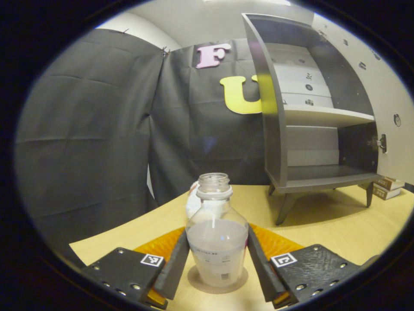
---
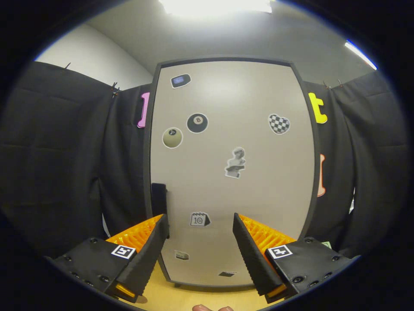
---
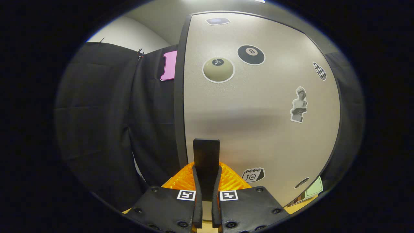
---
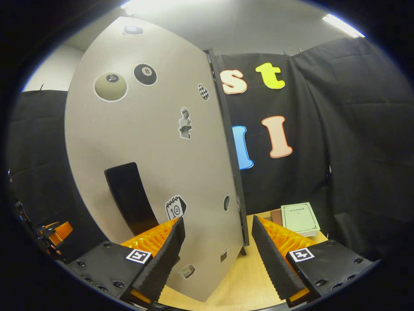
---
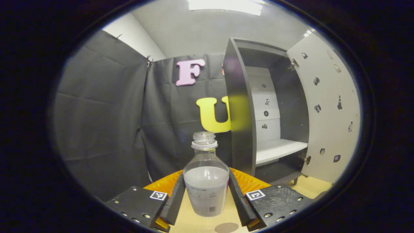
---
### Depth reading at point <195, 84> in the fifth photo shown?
86cm or so.

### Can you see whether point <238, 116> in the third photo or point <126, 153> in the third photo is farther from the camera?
Point <126, 153> in the third photo is the farther one.

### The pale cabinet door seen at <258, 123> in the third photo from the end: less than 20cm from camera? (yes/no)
yes

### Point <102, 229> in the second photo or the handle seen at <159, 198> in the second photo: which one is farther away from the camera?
Point <102, 229> in the second photo is the farther one.

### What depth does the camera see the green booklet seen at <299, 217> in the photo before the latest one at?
About 51cm from the camera.

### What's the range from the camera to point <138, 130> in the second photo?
Maybe 90cm.

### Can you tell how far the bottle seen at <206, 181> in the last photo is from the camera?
Around 9cm.

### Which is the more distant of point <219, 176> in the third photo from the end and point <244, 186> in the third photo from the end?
point <219, 176> in the third photo from the end

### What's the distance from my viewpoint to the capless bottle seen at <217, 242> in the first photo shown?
Roughly 9cm from the viewpoint.

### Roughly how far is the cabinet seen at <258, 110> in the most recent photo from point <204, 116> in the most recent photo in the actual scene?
Close to 41cm.

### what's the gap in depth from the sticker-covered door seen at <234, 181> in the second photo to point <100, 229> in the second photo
Depth difference is 44cm.

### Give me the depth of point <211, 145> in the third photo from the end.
Approximately 11cm.

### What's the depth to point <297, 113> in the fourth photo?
Looks like 84cm.

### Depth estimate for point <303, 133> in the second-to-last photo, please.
83cm.

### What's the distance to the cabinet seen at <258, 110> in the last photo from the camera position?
Close to 64cm.

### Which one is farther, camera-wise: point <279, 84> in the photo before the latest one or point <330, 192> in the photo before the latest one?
It would be point <279, 84> in the photo before the latest one.

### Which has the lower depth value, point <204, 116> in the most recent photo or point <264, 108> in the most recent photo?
Point <264, 108> in the most recent photo is the nearer one.

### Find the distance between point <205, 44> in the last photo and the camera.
It's roughly 165cm from the lens.

